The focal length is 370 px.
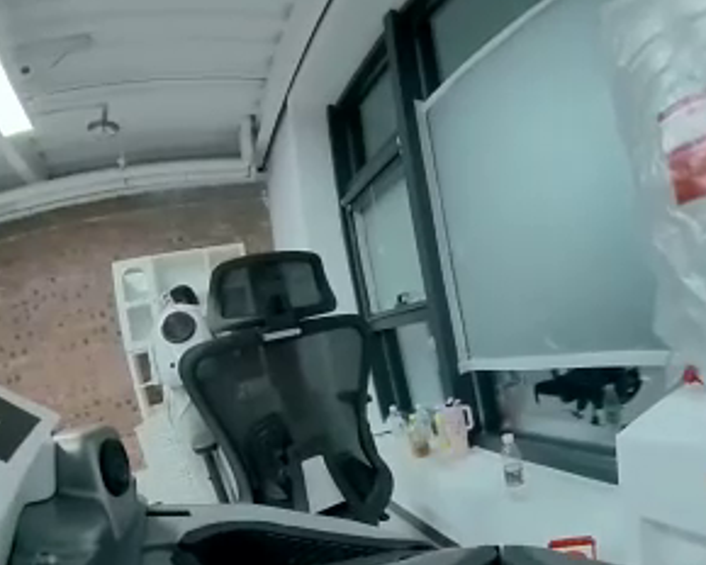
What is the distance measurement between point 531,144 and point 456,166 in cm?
43.1

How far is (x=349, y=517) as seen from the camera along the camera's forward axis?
97.1 centimetres

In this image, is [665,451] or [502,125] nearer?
[665,451]

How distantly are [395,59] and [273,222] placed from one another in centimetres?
183.8

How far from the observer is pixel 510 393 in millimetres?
1488

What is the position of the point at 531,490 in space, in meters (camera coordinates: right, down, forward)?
(0.544, 0.677, 0.966)

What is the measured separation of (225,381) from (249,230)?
2.621 m

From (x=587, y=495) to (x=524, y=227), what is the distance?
0.933 meters

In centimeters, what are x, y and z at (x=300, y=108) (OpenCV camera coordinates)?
(-40.6, -118.7, 268.1)

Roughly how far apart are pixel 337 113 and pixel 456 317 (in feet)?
5.949

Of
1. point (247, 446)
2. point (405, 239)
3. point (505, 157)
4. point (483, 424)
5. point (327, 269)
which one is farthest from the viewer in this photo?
point (327, 269)

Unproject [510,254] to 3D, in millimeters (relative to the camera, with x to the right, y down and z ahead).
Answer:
(555, -121, 1282)

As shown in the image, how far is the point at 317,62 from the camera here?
2.268m

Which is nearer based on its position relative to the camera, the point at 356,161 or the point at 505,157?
the point at 505,157

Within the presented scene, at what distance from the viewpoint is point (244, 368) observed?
0.985 metres

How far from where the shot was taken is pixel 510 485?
3.074ft

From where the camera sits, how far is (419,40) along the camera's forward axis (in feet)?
5.920

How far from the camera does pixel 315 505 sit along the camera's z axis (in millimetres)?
953

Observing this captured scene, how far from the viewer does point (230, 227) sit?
3392 millimetres

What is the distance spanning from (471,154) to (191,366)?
47.80 inches

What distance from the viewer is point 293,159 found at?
2.622m

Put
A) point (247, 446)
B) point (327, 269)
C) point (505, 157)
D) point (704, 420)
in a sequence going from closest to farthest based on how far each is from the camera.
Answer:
point (704, 420), point (247, 446), point (505, 157), point (327, 269)
